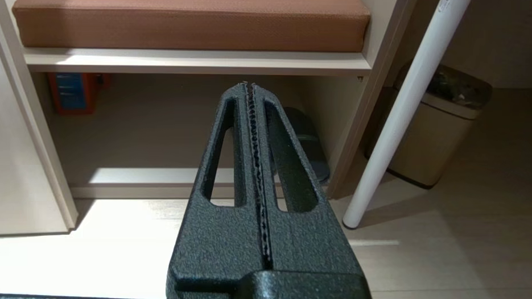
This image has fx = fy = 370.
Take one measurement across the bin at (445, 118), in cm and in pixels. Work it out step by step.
Real size: about 32.2 cm
Endpoints: (413, 184), (467, 74)
Apparent size = sqrt((467 - 413)^2 + (184 - 74)^2) = 123 px
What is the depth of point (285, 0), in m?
0.719
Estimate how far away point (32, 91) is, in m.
0.651
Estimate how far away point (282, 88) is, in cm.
125.3
